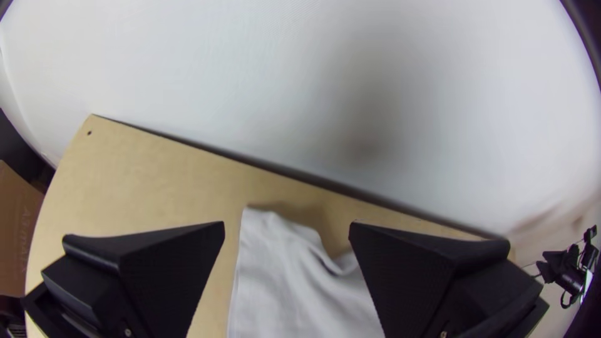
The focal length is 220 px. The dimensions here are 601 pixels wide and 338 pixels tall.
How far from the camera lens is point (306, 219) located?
23.0 centimetres

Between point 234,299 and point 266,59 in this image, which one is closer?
point 266,59

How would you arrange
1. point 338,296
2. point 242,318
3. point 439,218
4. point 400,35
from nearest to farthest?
1. point 400,35
2. point 242,318
3. point 338,296
4. point 439,218

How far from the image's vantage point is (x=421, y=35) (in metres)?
0.098

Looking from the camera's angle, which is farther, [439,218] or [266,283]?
[439,218]

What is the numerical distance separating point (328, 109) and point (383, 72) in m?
0.057

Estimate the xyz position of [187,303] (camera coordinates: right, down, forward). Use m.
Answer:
(-0.038, 0.050, 0.064)

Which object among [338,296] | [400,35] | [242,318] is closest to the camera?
[400,35]

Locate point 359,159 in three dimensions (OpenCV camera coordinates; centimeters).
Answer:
(7.8, -1.3, 22.5)

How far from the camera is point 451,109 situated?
14.1 centimetres

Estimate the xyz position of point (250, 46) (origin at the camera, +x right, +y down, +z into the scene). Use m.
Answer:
(-0.025, -0.086, 0.129)

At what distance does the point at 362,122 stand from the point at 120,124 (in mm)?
272

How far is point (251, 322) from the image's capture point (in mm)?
165

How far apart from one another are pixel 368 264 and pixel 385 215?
0.682ft

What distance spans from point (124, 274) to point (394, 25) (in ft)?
0.552

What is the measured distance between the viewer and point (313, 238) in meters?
0.221

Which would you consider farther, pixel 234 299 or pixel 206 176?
pixel 206 176

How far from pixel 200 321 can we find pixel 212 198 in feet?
0.409

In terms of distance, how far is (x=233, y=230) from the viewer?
201 mm

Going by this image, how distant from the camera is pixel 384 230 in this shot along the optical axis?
0.079 meters

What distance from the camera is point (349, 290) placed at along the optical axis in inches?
8.13

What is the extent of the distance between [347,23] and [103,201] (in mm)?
266

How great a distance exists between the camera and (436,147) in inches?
7.32
